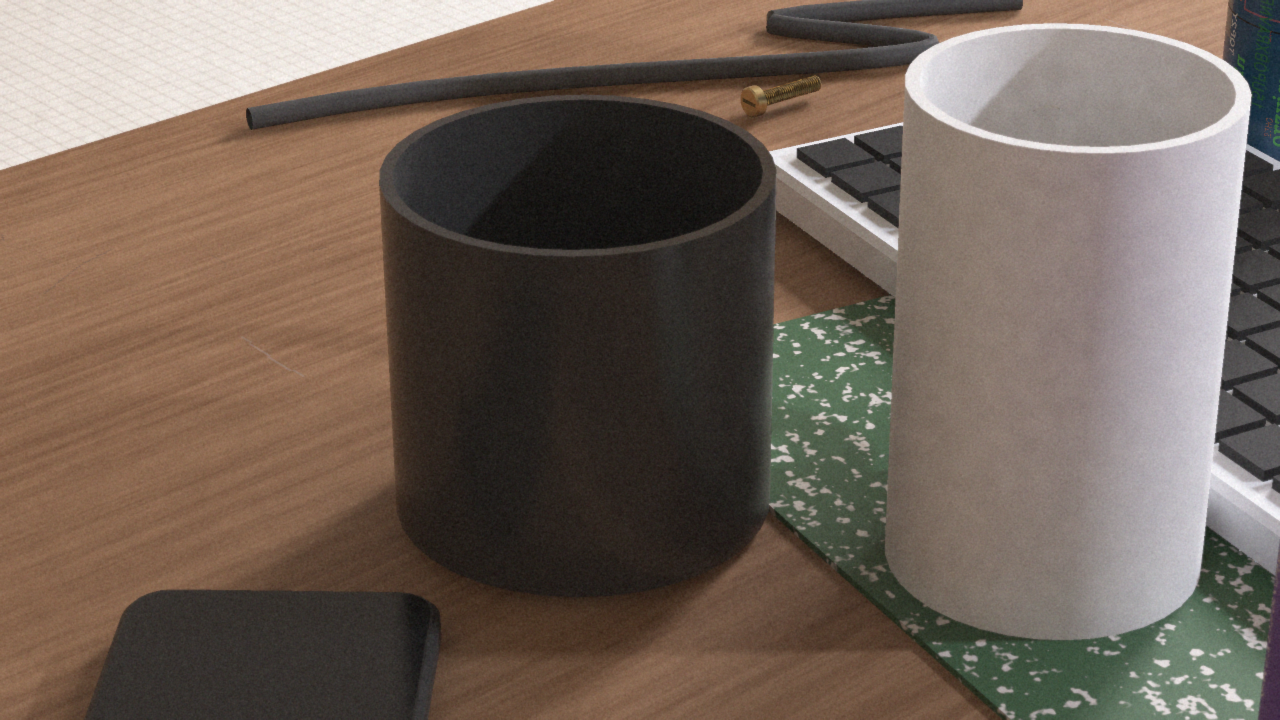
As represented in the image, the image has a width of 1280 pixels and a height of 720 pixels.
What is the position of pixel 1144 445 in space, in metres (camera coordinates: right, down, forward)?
(0.104, 0.018, 0.566)

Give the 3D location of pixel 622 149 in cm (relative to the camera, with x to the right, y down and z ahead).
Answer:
(-0.4, -4.9, 64.1)

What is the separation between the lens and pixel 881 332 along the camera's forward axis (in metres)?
0.71

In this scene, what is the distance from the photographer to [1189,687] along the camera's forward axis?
569 millimetres

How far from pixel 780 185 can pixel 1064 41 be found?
0.607ft

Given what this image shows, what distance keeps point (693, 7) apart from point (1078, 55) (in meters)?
0.35

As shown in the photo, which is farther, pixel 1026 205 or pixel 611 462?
pixel 611 462

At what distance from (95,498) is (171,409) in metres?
0.04

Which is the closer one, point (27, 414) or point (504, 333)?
point (504, 333)

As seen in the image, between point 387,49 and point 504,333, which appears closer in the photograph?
point 504,333

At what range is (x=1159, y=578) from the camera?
23.06 inches

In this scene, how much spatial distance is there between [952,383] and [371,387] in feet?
0.59

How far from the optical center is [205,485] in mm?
648

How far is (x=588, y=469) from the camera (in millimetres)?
586

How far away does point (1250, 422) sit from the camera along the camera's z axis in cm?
63.4

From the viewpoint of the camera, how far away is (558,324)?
57.0 centimetres

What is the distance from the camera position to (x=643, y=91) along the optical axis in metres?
0.86

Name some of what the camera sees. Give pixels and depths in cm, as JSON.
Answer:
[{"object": "bolt", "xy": [764, 98], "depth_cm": 84.0}]
